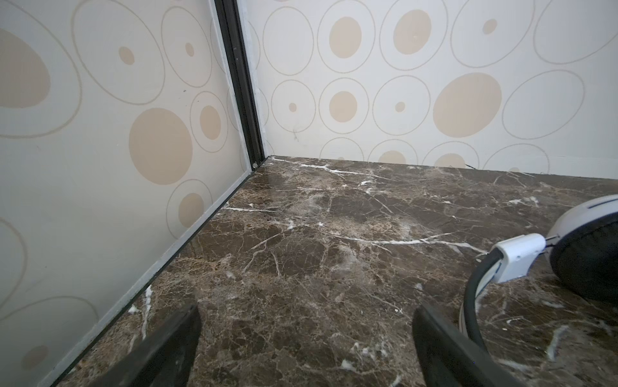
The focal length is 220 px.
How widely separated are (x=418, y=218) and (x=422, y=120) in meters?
0.21

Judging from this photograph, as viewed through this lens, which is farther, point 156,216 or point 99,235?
point 156,216

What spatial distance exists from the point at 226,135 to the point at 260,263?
0.30m

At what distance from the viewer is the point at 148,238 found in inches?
12.31

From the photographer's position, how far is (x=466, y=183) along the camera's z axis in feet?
1.20

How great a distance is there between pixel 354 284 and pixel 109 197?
0.996ft

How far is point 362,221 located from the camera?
30.9cm

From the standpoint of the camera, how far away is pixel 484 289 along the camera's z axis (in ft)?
0.71

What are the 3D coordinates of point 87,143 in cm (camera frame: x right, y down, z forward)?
(-24.1, -5.1, 23.7)

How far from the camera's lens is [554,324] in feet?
0.62

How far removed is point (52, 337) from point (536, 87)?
2.357 feet

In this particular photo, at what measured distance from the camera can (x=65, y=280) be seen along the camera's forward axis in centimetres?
22.8

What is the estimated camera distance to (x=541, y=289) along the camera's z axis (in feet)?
0.70

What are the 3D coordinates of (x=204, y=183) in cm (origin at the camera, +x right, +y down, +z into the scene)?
(-19.3, -1.8, 41.1)

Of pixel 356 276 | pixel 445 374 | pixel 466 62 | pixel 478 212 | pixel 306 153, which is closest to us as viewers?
pixel 445 374

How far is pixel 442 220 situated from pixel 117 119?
437mm

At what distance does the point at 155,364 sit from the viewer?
0.213ft

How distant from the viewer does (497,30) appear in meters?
0.33

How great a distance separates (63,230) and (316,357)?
279 mm

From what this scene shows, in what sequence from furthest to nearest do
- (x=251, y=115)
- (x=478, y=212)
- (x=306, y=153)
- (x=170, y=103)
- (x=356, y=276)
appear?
(x=306, y=153)
(x=251, y=115)
(x=170, y=103)
(x=478, y=212)
(x=356, y=276)

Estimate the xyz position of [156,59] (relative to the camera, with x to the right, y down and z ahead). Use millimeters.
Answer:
(-210, -175, 302)

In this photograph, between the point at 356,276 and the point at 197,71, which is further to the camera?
the point at 197,71
